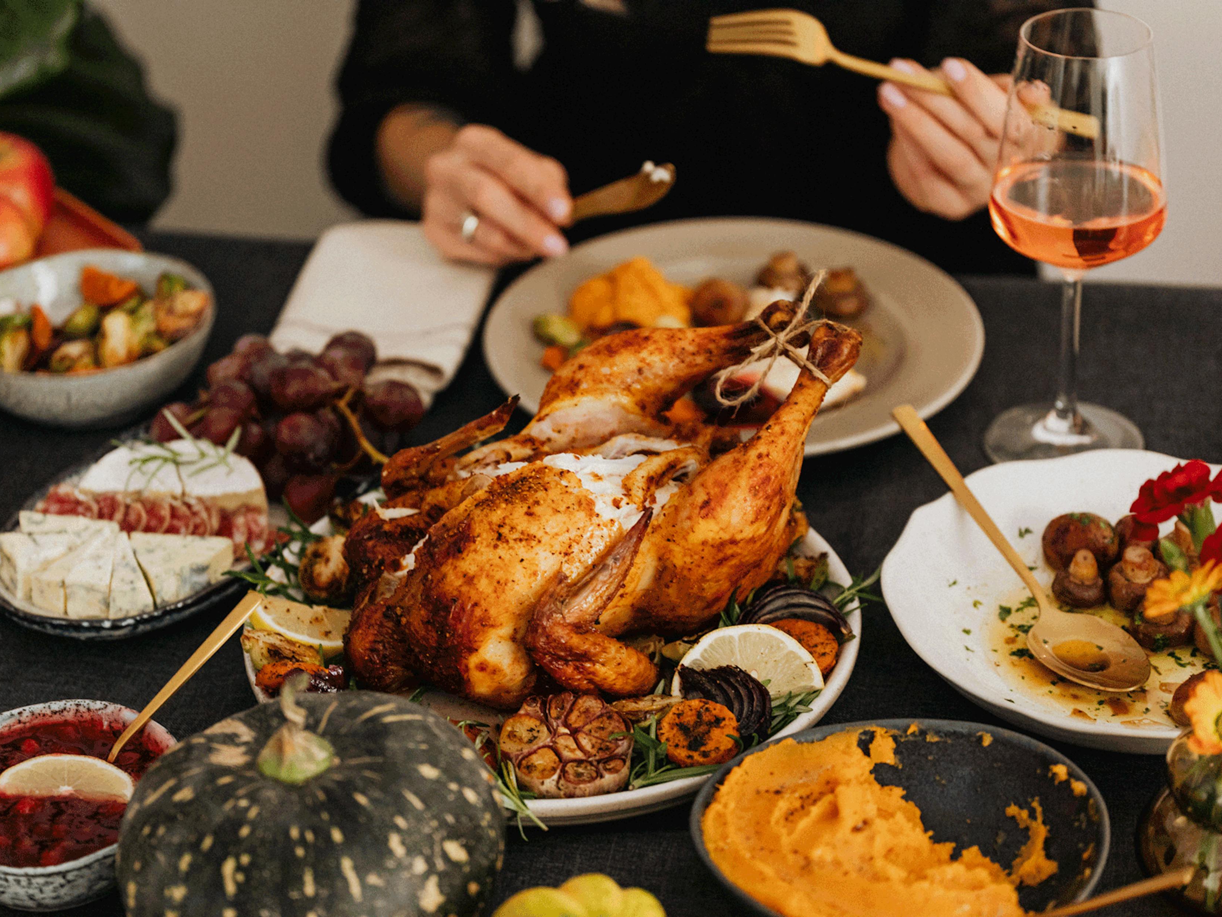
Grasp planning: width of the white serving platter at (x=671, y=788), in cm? It measures about 26.0cm.
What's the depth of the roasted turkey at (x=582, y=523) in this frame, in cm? 87.4cm from the camera.
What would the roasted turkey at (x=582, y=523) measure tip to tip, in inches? Approximately 11.1in.
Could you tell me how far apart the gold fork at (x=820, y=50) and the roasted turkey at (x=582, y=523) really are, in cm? Somewhere around 41.5cm.
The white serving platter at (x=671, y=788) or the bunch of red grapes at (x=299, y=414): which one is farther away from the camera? Farther: the bunch of red grapes
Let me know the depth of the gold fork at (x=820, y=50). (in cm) 114.2cm from the camera.
